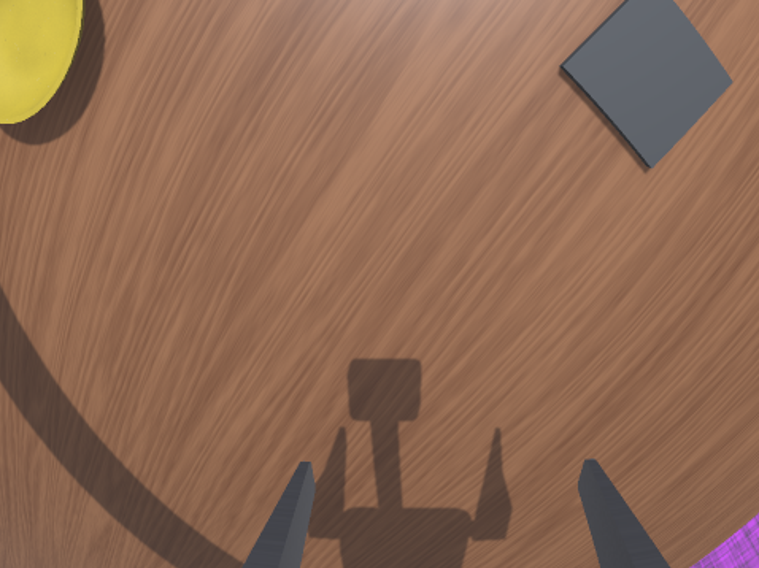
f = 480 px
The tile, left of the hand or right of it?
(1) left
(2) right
(2) right
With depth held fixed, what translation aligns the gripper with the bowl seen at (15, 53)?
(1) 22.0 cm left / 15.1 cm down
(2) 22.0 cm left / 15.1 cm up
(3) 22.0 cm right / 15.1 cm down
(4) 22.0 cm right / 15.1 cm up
(2) 22.0 cm left / 15.1 cm up
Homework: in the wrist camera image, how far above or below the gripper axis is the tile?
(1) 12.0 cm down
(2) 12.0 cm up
(2) 12.0 cm up
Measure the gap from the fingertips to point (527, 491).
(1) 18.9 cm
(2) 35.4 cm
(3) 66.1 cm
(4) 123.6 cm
(1) 18.9 cm
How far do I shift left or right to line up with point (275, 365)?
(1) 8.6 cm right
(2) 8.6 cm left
(2) 8.6 cm left
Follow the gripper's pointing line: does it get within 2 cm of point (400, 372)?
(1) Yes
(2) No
(2) No
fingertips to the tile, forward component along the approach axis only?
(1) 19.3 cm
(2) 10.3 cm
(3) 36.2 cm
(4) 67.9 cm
(2) 10.3 cm
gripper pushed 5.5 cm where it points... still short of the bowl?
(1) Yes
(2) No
(1) Yes
